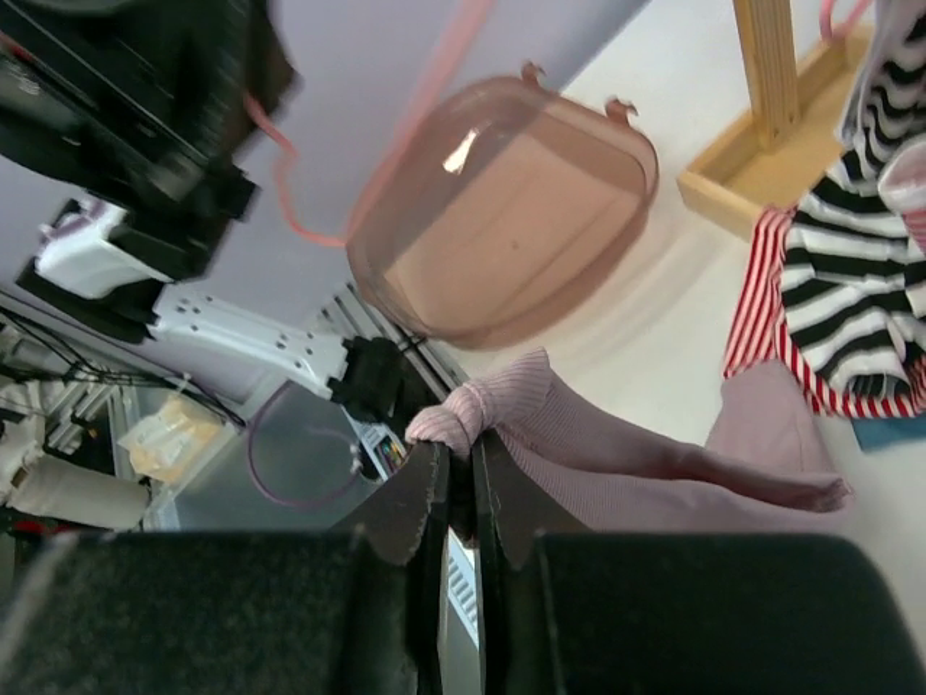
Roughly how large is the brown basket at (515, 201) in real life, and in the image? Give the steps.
Physical size ~ 33.4 cm
Edge pixels: (423, 335), (580, 106)
Size in the image = sqrt((580 - 423)**2 + (335 - 106)**2) = 278 px
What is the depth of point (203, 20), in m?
0.185
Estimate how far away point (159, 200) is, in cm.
32.7
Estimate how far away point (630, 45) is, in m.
0.837
